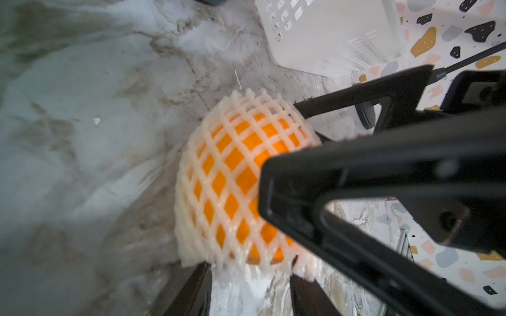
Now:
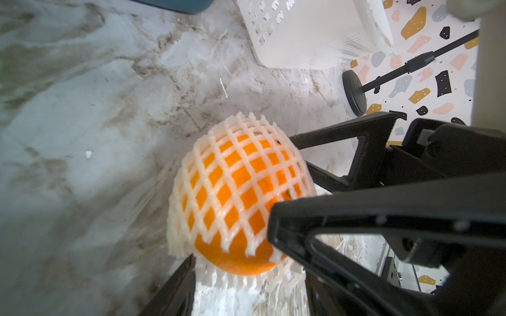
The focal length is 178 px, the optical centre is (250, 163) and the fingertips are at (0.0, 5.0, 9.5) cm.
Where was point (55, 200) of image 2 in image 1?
[57, 162]
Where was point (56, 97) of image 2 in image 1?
[70, 59]
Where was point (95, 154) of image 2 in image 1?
[103, 122]
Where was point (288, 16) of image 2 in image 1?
[307, 10]
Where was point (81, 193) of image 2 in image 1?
[84, 160]
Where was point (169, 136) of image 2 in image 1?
[181, 116]
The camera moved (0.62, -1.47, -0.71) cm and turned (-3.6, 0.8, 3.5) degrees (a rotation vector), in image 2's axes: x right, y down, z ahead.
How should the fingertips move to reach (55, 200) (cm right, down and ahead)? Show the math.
Match in image 1: (57, 162)
Lens distortion: small
With the camera's turn undone = (57, 162) rotated by (3.6, -0.8, -3.5) degrees = (51, 163)
Disparity in y = 163 − 200 = -37 px
Pixels from centre = 163 − 163 = 0 px
Depth = (focal length × move down − pixels from centre × move ahead) / disparity = (178 × (-1.47) − 0 × (-0.71)) / (-37) = (-261.66 − 0) / (-37) = -261.66 / (-37) = 7.1 cm
Right of the camera ≈ -7.8 cm
Down from the camera ≈ 1.3 cm
From the fingertips = (right, down, depth) − fingertips = (-7.8, 1.3, 7.1) − (0.0, 5.0, 9.5) = (-7.8, -3.7, -2.4) cm
Is that point where the fingertips would close? no
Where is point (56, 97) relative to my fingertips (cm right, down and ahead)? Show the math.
Match in image 1: (70, 59)
Lens distortion: small
With the camera's turn undone = (70, 59) rotated by (3.6, -0.8, -3.5) degrees = (51, 54)
Disparity in y = 54 − 97 = -43 px
Pixels from centre = 54 − 163 = -109 px
Depth = (focal length × move down − pixels from centre × move ahead) / disparity = (178 × (-1.47) − (-109) × (-0.71)) / (-43) = (-261.66 − 77.39) / (-43) = -339.05 / (-43) = 7.9 cm
Right of the camera = (x − centre x) × depth / focal length = (56 − 250) × 7.9 / 178 = -8.6 cm
Down from the camera = (y − centre y) × depth / focal length = (97 − 163) × 7.9 / 178 = -2.9 cm
From the fingertips = (right, down, depth) − fingertips = (-8.6, -2.9, 7.9) − (0.0, 5.0, 9.5) = (-8.6, -7.9, -1.6) cm
Is that point where the fingertips would close? no
